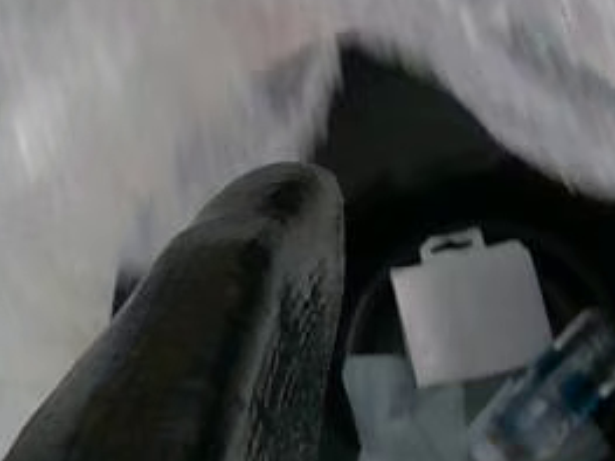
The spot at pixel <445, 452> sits 674 mm from the camera.
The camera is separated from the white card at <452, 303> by 682 mm.
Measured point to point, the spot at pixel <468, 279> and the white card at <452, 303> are 20 mm apart.
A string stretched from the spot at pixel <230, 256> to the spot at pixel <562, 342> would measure 601 mm.
